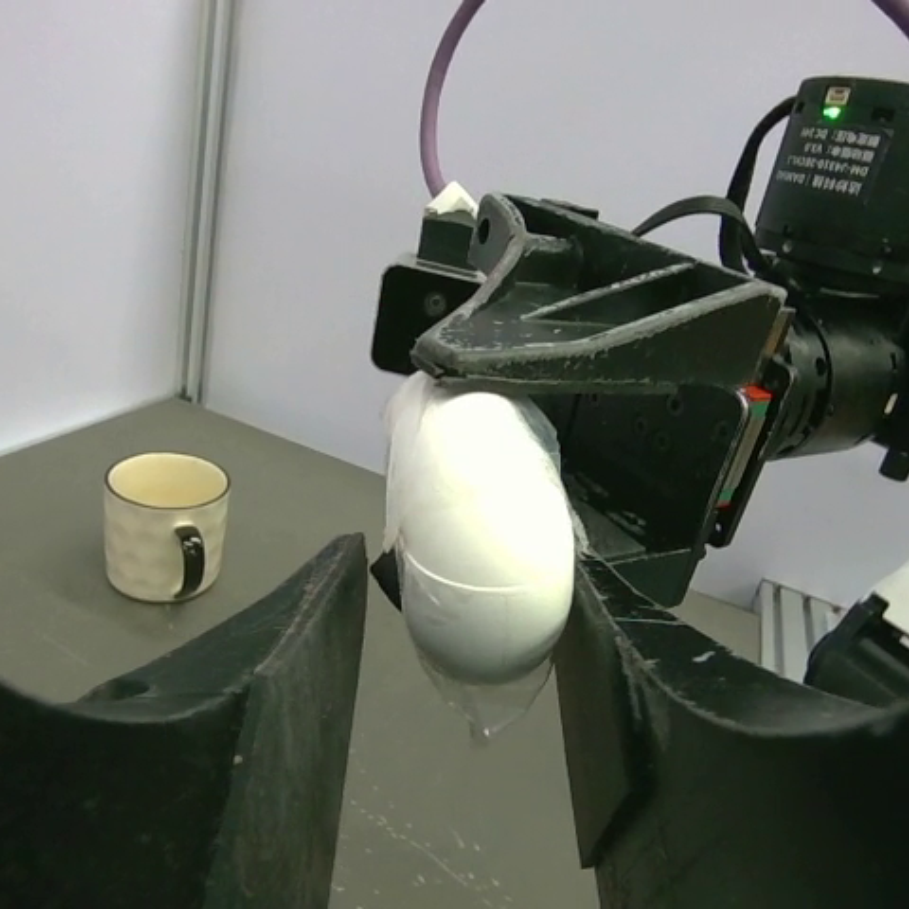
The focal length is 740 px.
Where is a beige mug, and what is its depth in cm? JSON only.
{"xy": [167, 497], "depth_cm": 56.5}
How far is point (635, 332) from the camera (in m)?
0.14
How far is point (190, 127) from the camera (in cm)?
83.3
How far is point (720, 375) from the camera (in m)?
0.15
